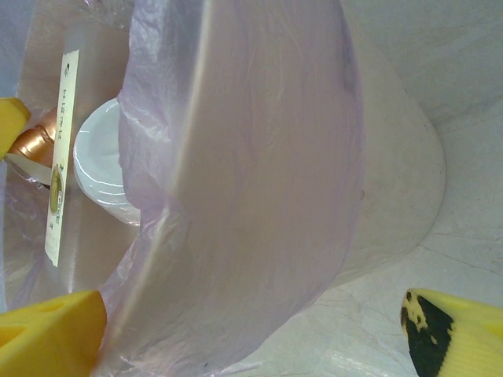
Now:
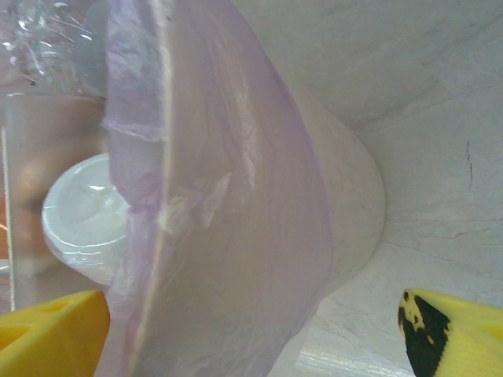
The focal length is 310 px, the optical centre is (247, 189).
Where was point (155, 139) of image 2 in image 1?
moved
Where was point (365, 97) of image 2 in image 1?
[442, 92]
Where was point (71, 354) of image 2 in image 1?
on the gripper
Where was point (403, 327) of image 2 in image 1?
on the gripper
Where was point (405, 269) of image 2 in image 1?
[476, 293]
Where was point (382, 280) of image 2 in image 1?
hidden
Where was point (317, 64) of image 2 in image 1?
[387, 52]
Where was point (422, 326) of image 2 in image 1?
on the gripper
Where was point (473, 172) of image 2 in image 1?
out of view
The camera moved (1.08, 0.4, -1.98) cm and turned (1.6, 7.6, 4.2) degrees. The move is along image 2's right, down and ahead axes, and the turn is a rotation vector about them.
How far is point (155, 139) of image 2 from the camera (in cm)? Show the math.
Match in image 1: it moved, so can't triangulate
Depth ≈ 7.3 cm
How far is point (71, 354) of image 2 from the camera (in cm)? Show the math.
Match in image 1: it moves with the camera, so can't triangulate
Depth ≈ 7.5 cm
